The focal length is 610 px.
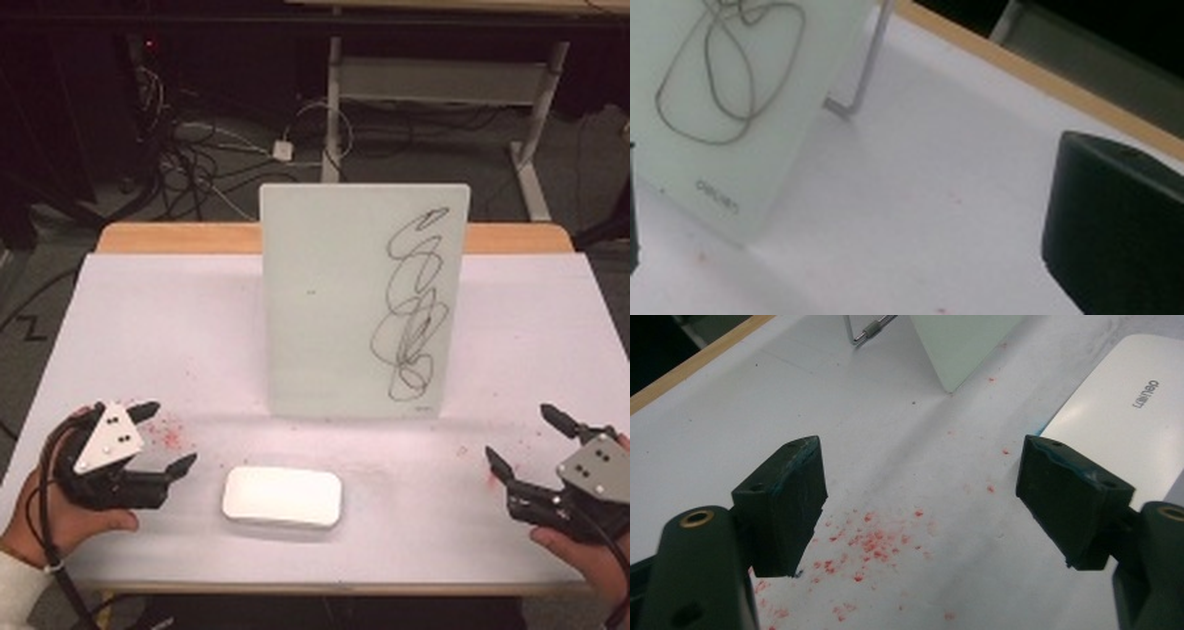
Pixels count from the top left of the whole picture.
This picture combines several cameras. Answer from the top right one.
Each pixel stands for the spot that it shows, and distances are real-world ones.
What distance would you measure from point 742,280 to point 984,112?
0.238 m

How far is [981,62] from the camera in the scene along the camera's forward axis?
491 millimetres

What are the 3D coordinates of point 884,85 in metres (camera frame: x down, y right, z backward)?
(-0.048, -0.016, -0.402)

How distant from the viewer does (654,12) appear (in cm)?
24.0

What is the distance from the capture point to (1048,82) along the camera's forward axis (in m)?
0.561

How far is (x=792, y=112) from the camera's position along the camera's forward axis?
234 mm

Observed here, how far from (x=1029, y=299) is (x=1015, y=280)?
1.1 centimetres

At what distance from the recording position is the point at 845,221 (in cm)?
28.4

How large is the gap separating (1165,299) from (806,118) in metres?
0.169

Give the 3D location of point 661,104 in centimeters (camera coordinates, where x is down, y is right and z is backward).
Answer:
(-2.3, -10.4, -24.4)

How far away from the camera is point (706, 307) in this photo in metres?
0.215

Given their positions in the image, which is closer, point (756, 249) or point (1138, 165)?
point (1138, 165)

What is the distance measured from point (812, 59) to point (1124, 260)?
0.534ft

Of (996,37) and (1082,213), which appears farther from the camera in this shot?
(996,37)

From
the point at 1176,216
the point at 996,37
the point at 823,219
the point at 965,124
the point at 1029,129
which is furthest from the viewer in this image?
the point at 996,37

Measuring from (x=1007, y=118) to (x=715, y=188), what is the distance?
24.1 cm

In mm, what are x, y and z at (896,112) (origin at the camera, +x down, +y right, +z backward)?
(-28, -8, -379)

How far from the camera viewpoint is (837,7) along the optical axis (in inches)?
8.87

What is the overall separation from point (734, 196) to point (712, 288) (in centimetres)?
4.0

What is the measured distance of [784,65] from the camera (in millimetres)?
232

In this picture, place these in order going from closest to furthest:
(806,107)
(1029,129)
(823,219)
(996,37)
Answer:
(806,107), (823,219), (1029,129), (996,37)

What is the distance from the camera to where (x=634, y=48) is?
0.244m

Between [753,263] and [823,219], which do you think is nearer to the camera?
[753,263]
